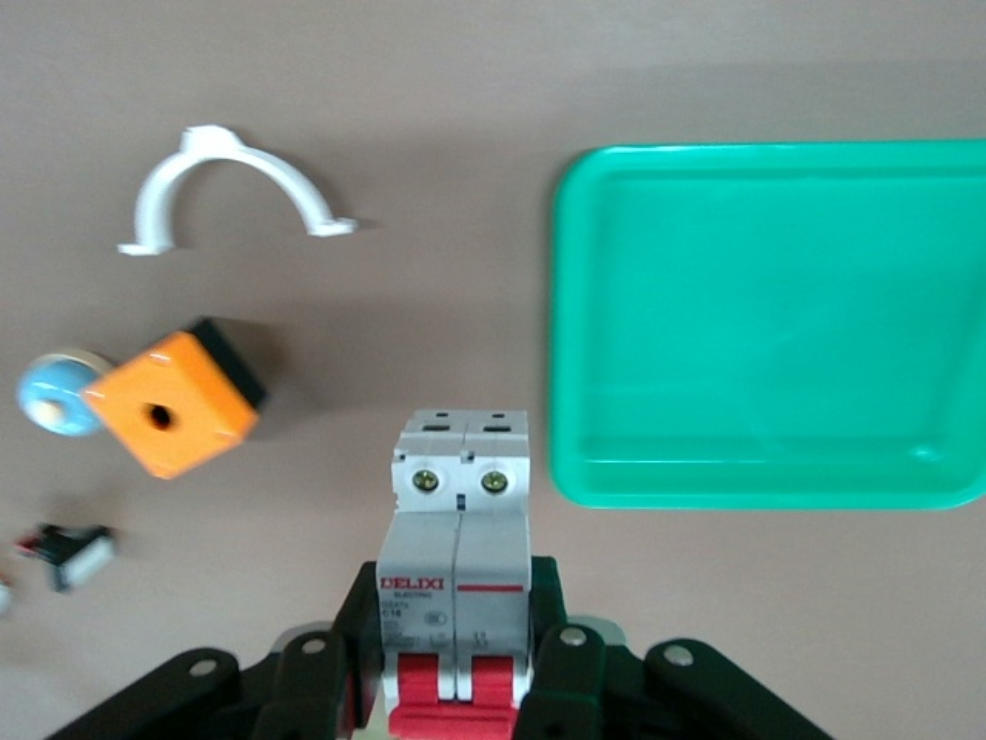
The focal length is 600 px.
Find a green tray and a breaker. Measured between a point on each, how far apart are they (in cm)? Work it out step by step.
Green tray: pixel (768, 312), depth ≈ 41.5 cm
Breaker: pixel (453, 566), depth ≈ 13.8 cm
Offset in the image plane ≈ 21.8 cm
Depth offset = 41.5 - 13.8 = 27.7 cm
Distance = √(offset in the image plane² + depth offset²) = √(21.8² + 27.7²) = 35.2 cm
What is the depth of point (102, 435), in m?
0.478
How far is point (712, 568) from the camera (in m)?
0.518
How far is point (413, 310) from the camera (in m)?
0.423
